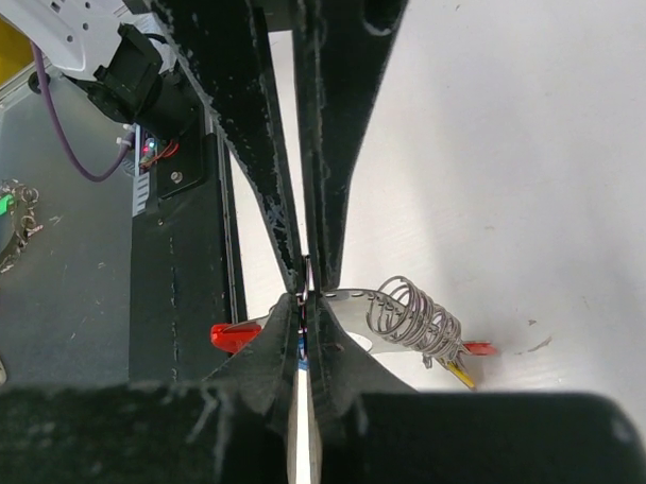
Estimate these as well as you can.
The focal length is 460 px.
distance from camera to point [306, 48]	8.8 cm
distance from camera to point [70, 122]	69.2 cm
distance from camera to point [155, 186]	54.8 cm
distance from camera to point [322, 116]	9.6 cm
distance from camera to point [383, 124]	43.6 cm
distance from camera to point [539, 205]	34.9 cm
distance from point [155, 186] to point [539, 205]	41.8 cm
